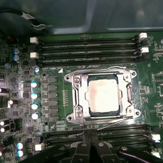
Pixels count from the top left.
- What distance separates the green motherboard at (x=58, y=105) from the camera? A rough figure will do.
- 18 cm.
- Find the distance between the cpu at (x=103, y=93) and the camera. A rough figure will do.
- 18 cm.
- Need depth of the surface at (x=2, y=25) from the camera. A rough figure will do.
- 16 cm.
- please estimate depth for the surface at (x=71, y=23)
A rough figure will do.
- 18 cm.
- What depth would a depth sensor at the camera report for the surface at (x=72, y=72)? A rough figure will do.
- 19 cm.
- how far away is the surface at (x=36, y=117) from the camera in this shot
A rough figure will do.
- 17 cm.
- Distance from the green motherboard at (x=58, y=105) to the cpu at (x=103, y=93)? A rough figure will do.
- 6 cm.
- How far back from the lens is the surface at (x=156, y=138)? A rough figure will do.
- 17 cm.
